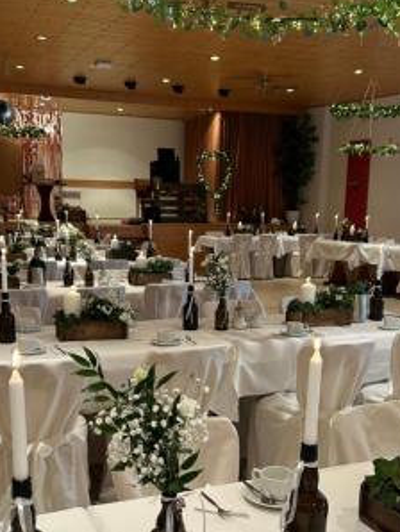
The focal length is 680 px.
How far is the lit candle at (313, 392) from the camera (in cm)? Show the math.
Edge pixels: (316, 337), (310, 446)
Physical span ≈ 22.2 cm
Span in the image = √((316 − 310)² + (446 − 337)²) = 109 px
Distance from the camera = focal length × physical span ÷ span in the image = 680 × 22.2 ÷ 109 = 138.5 cm
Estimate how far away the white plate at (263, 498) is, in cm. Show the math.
Edge pixels: (242, 484), (282, 508)
Physical span ≈ 12.0 cm
Span in the image = √((282 − 242)² + (508 − 484)²) = 47 px
Distance from the camera = focal length × physical span ÷ span in the image = 680 × 12.0 ÷ 47 = 173.6 cm
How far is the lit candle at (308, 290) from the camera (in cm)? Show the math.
Edge pixels: (308, 276), (304, 302)
Physical span ≈ 16.0 cm
Span in the image = √((308 − 304)² + (302 − 276)²) = 26 px
Distance from the camera = focal length × physical span ÷ span in the image = 680 × 16.0 ÷ 26 = 418.5 cm
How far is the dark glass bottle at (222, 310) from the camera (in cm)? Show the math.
Edge pixels: (222, 294), (222, 331)
Physical span ≈ 21.9 cm
Span in the image = 331 − 294 = 37 px
Distance from the camera = focal length × physical span ÷ span in the image = 680 × 21.9 ÷ 37 = 402.5 cm
